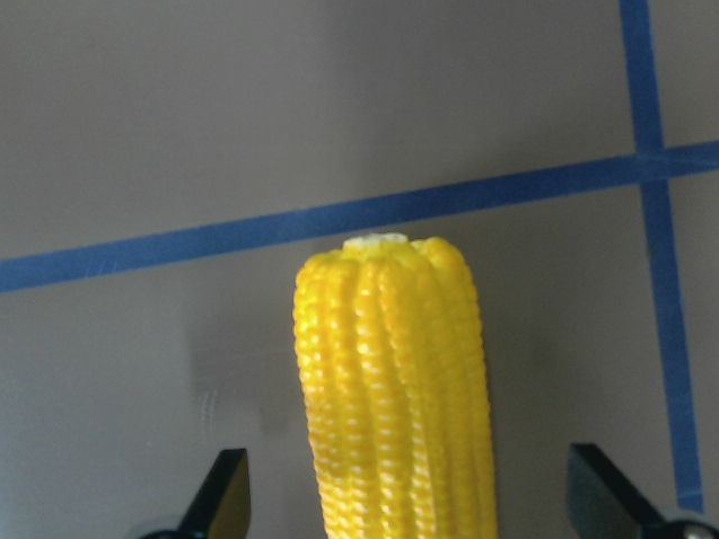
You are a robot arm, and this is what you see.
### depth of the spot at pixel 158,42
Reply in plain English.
Close to 16 centimetres.

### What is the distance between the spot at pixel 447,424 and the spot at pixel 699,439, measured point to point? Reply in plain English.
Around 11 centimetres.

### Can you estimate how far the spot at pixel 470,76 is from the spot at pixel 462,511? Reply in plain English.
Just about 13 centimetres.

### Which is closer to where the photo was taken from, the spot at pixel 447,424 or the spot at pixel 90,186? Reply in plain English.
The spot at pixel 447,424, by the look of it.

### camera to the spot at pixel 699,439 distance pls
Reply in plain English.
18 centimetres or so.

